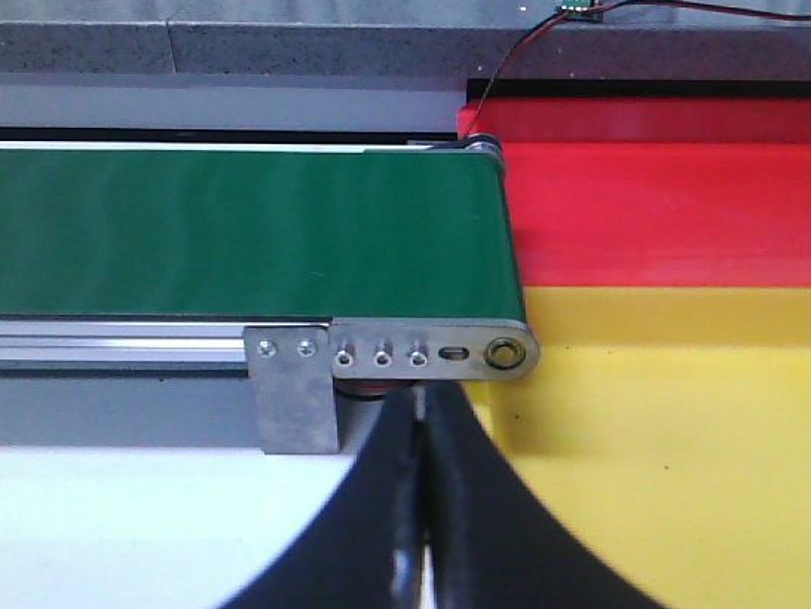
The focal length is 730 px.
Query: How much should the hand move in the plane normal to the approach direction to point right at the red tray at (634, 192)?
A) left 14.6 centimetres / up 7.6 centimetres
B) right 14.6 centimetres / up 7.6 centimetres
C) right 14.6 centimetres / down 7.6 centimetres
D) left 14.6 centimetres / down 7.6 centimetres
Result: C
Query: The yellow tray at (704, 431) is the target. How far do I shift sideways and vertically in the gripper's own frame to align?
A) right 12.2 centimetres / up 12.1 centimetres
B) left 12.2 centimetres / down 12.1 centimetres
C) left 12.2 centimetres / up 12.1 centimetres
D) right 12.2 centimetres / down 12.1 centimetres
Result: D
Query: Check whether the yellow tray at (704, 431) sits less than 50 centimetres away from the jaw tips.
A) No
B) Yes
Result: B
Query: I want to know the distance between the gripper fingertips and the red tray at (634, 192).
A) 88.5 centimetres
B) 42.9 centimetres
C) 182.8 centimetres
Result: B
